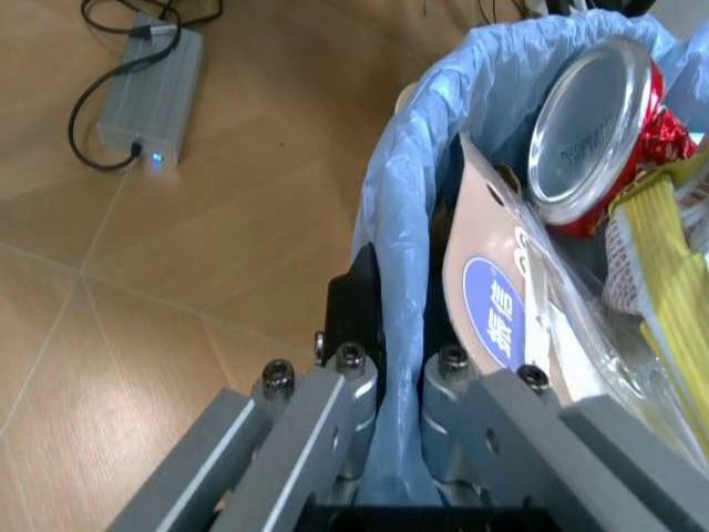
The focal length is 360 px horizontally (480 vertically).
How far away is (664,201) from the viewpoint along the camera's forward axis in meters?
0.117

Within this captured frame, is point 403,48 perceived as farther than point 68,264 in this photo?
Yes

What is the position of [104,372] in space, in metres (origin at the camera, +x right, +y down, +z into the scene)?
(-0.385, 0.121, 0.553)

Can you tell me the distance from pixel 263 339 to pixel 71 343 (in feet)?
0.961

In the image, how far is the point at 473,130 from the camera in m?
0.141

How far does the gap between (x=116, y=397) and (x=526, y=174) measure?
0.616m

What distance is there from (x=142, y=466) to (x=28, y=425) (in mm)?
156

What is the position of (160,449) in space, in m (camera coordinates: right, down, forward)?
(-0.294, 0.207, 0.546)

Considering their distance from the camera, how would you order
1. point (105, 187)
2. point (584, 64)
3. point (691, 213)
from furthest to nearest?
point (105, 187), point (584, 64), point (691, 213)

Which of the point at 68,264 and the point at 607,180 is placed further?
the point at 68,264

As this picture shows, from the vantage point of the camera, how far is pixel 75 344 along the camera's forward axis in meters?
0.553

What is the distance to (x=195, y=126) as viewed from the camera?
760 mm

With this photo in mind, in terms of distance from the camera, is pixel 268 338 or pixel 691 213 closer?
pixel 691 213

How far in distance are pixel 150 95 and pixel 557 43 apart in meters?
0.769

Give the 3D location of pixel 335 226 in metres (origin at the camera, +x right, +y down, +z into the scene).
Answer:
(-0.037, -0.070, 0.798)

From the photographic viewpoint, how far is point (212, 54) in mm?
843

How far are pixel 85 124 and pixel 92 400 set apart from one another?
0.398m

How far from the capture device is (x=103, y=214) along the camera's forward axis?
0.634 m

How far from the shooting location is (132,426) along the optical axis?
1.783ft

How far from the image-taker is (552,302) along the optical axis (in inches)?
4.76

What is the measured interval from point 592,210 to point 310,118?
812 millimetres

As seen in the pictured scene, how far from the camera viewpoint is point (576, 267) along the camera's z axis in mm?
143

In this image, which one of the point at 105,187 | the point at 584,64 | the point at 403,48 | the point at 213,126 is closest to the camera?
the point at 584,64
